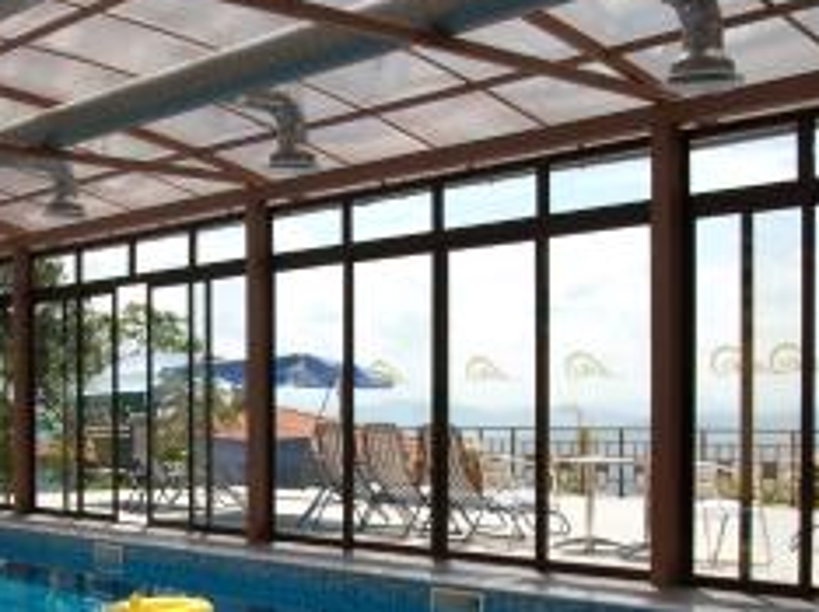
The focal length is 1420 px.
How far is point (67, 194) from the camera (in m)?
9.33
